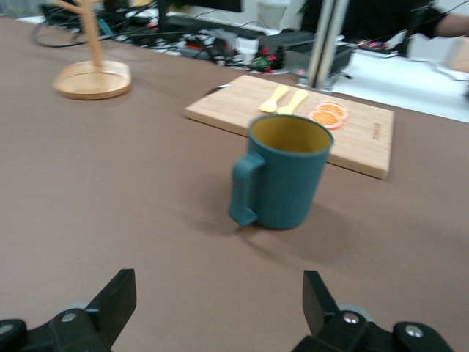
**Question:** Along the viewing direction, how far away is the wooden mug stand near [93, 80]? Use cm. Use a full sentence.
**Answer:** The distance between the lens and the wooden mug stand near [93, 80] is 57.1 cm.

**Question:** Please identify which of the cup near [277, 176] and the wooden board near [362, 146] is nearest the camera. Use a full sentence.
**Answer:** The cup near [277, 176] and the wooden board near [362, 146] differ in depth, and the closer of them is the cup.

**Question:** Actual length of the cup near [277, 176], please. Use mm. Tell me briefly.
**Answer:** Along its longest axis, the cup near [277, 176] measures 119 mm.

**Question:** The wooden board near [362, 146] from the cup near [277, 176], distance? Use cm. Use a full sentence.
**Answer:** The 3D distance between the wooden board near [362, 146] and the cup near [277, 176] comes to 23.9 cm.

